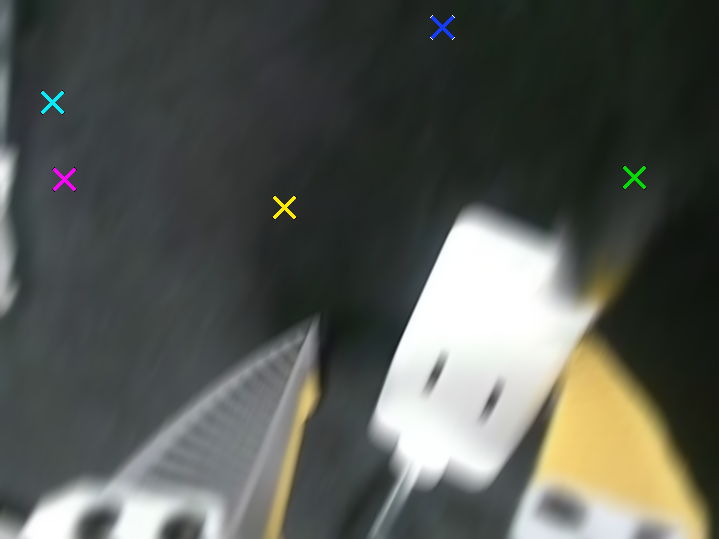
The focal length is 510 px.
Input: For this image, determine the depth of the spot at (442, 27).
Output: approx. 4.3 inches
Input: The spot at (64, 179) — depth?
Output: approx. 5.4 inches
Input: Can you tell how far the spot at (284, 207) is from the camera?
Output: approx. 4.9 inches
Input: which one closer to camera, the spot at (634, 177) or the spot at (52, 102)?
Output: the spot at (634, 177)
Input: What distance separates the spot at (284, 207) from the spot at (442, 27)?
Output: approx. 2.1 inches
